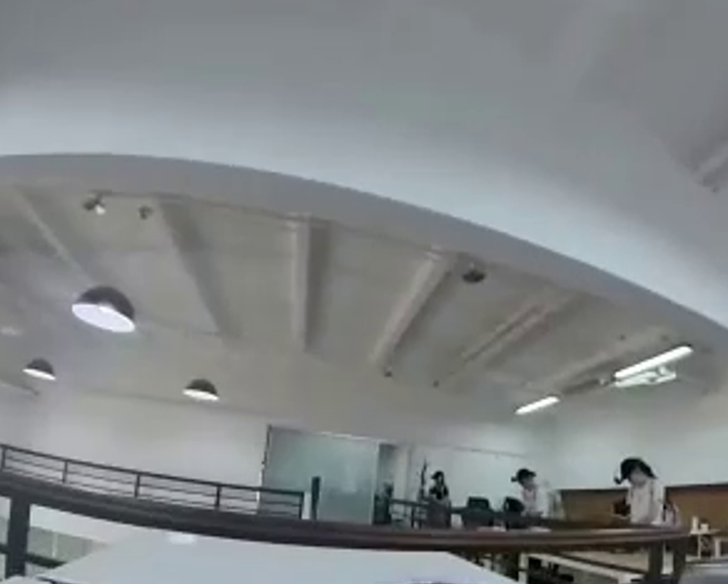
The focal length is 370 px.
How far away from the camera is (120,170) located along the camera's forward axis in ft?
4.713

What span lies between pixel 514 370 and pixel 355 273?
2707mm

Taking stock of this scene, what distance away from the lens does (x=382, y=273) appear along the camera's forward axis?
13.757 ft

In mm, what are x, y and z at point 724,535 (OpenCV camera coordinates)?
(4277, 2604, 2562)

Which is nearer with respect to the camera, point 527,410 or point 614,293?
point 614,293

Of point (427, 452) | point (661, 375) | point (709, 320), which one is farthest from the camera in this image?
point (427, 452)

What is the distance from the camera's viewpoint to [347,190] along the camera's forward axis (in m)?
1.444

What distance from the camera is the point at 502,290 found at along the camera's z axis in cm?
393.1

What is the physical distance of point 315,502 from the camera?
4728mm

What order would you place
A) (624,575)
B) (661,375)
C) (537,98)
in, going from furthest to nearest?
(661,375) > (537,98) > (624,575)

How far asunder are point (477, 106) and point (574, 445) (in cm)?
486.4

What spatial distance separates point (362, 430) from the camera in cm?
518.5

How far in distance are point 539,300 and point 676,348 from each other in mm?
1769

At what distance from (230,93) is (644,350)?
4905mm

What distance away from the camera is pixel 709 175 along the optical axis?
2144 millimetres

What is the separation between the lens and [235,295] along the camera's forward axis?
4.739 m

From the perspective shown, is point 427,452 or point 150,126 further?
point 427,452

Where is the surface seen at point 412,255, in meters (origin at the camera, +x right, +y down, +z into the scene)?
(0.483, -0.373, 3.888)

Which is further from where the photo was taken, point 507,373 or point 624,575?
point 507,373

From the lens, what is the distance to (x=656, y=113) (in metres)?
2.125

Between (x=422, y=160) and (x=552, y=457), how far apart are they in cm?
484.8

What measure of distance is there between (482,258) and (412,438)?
413.9cm

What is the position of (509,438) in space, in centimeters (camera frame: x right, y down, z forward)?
(210.9, 205.6, 487.5)
